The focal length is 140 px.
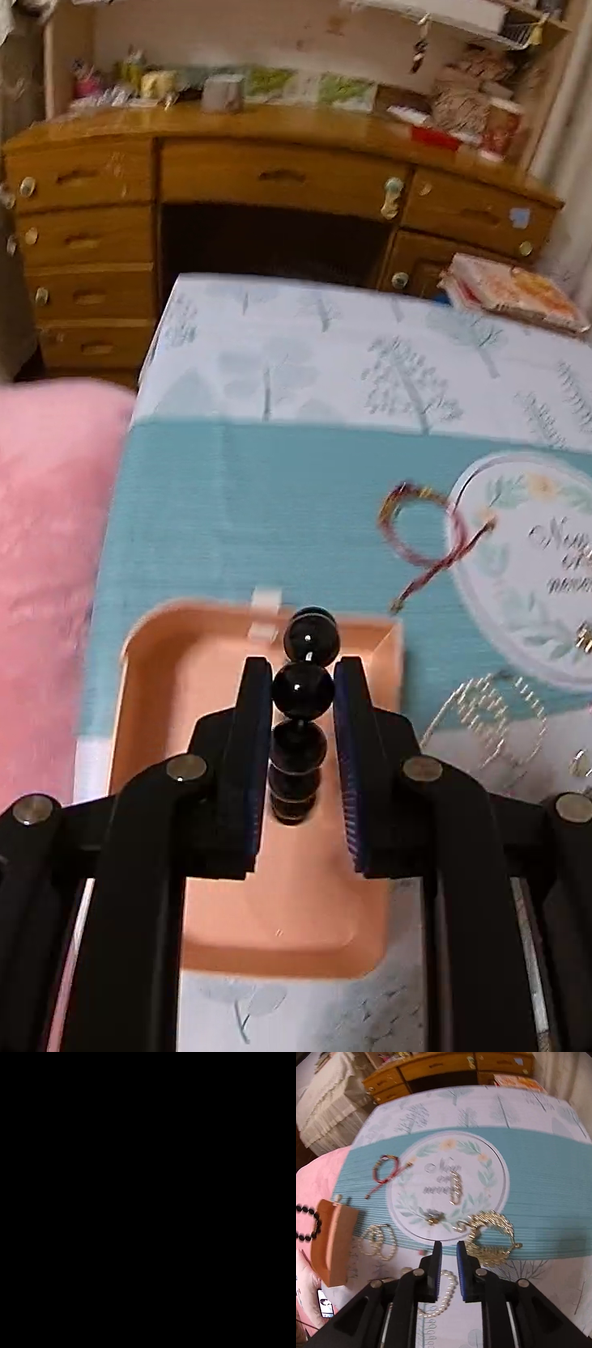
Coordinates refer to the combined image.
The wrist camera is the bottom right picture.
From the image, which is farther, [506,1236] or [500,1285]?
[506,1236]

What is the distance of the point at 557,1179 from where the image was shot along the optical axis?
0.165 m

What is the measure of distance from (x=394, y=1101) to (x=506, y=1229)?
0.501 meters

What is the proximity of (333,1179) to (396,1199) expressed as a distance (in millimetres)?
576

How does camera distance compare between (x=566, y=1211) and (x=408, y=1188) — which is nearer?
(x=566, y=1211)

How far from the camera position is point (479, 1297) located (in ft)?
0.207

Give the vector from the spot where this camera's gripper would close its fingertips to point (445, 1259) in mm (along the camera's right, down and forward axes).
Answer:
(-4, 34, 47)

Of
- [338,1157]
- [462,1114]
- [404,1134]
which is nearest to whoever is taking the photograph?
[462,1114]

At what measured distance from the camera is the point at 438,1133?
0.252 m

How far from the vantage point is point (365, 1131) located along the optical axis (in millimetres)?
349

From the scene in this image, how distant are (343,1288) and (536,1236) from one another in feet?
1.235

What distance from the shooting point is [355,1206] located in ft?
0.824

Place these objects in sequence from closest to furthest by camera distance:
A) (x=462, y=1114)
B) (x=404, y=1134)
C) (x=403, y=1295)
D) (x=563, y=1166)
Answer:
(x=403, y=1295)
(x=563, y=1166)
(x=462, y=1114)
(x=404, y=1134)

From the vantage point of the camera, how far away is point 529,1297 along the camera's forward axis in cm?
4.9

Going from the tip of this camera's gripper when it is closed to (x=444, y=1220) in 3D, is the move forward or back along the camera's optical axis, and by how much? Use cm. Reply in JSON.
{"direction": "forward", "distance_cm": 6.5}

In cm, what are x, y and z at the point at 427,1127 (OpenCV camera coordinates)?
(-3.5, -15.4, 26.8)

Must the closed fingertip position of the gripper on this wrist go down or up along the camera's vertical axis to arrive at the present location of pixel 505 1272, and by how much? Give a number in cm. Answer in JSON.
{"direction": "down", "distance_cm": 4.7}

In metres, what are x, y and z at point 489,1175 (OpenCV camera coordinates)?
(0.066, -0.037, 0.197)

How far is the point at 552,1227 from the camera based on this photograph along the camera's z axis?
0.147 m

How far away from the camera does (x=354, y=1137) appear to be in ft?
3.831

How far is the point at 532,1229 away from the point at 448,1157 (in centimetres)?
17.0

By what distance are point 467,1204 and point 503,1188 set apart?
5.6 cm

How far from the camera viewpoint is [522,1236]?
0.514 ft

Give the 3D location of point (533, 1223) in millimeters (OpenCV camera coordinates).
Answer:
(120, 30, 157)

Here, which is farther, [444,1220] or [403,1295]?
[444,1220]

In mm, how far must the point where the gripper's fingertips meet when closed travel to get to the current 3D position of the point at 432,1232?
68

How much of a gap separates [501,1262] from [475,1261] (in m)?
0.084
